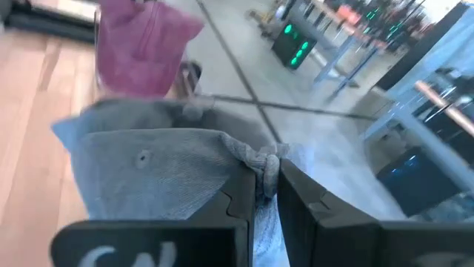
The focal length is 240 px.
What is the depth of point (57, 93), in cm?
39.2
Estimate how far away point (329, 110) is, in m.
2.98
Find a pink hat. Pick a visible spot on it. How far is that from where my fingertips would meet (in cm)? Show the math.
Where the fingertips would meet: pixel (259, 173), depth ≈ 10.9 cm
Pink hat: pixel (147, 32), depth ≈ 41.1 cm
Forward = object depth − fingertip depth = 41.1 − 10.9 = 30.2 cm
Right of the fingertips ≈ -16.4 cm
Down from the fingertips ≈ -19.1 cm
Total distance = √(forward² + right² + down²) = √(30.2² + (-16.4)² + (-19.1)²) = 39.3 cm
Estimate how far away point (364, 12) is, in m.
2.93
